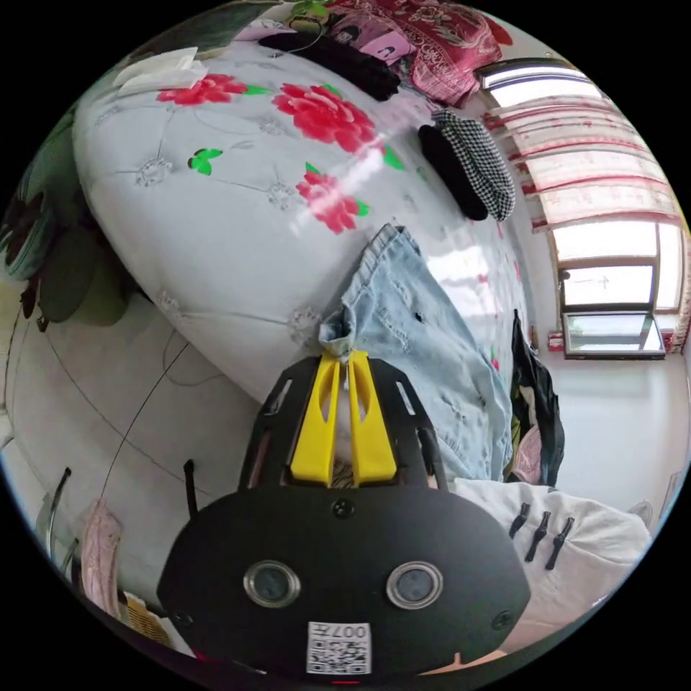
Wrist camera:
Query: distance from camera to pixel (207, 276) (centimeters)? Number only.
Result: 11.4
Query: When you look at this photo, can you tell me which of the two, pixel (408, 211) or pixel (391, 519), is positioned farther away from the camera that took it?
Result: pixel (408, 211)
Query: distance from camera to pixel (411, 207) (centimeters)? Number only.
Result: 26.8
Query: Figure out the depth difference between pixel (452, 274) and the closer pixel (267, 189)
(in centimeters) Number only.
Result: 21.7
Query: From where this photo was taken, how far away is pixel (461, 268) (centimeters)? Number only.
Result: 38.3
Query: For the log: distance between pixel (452, 274) and pixel (391, 519) (centimeters)? Number only.
Result: 41.3
